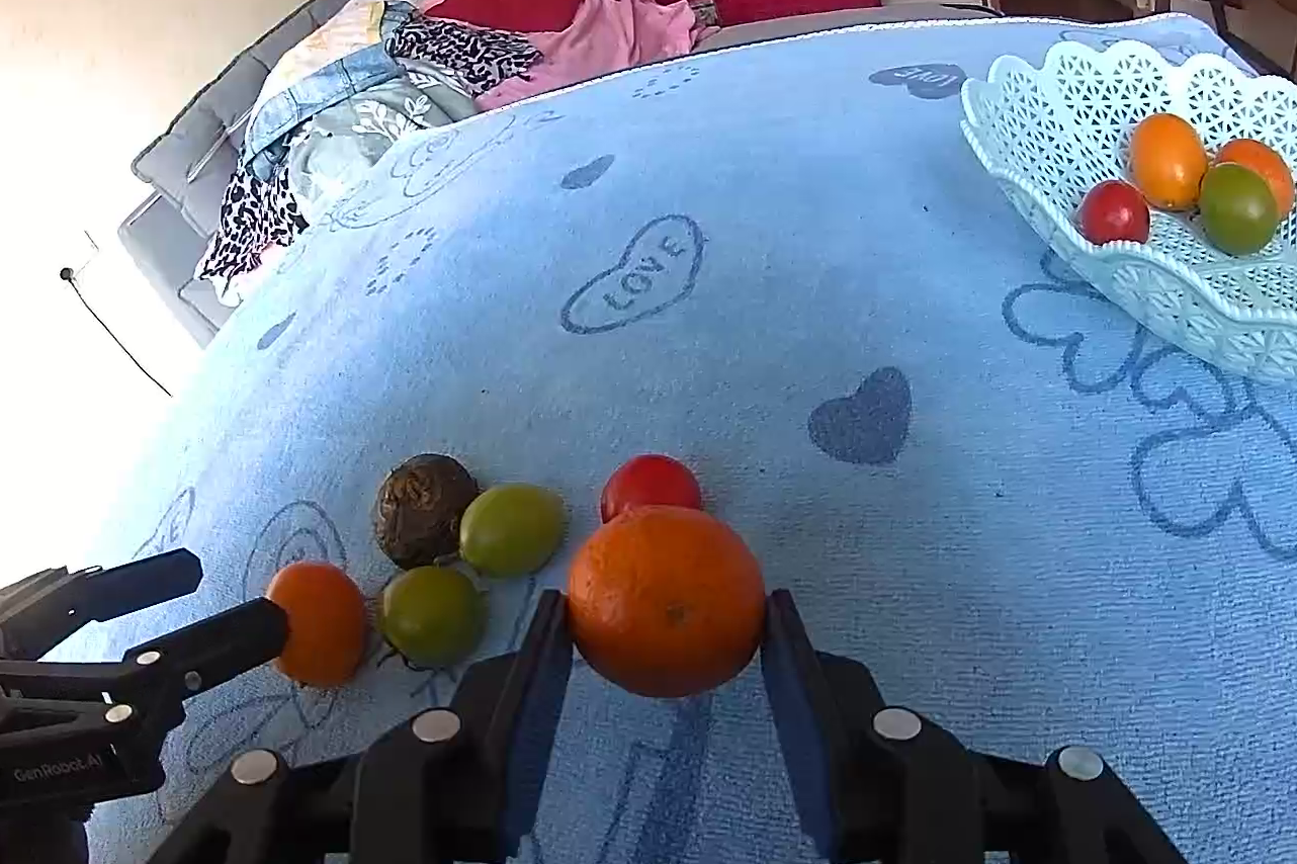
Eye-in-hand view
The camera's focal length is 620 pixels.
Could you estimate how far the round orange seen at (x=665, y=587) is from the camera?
10.9 cm.

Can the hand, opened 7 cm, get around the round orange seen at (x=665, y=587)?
Yes.

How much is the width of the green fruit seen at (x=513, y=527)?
3.0 cm.

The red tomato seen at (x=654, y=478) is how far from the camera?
16.4 cm.

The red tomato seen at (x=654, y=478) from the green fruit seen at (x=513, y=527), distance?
4.2 cm.

